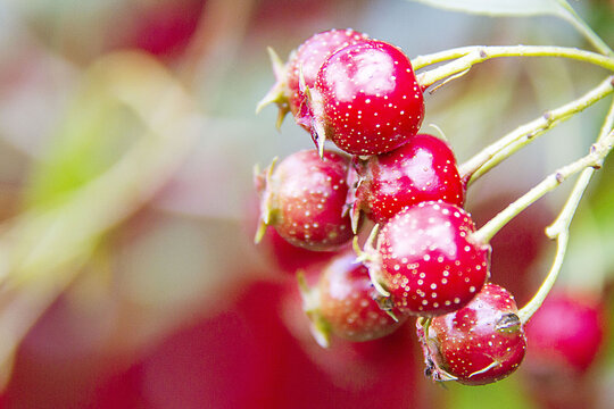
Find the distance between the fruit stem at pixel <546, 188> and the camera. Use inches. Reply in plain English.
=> Roughly 3.7 inches from the viewpoint.
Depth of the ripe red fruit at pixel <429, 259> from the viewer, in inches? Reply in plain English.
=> 3.7 inches, roughly.
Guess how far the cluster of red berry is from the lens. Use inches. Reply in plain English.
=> Roughly 3.9 inches.
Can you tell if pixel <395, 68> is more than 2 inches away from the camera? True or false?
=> true
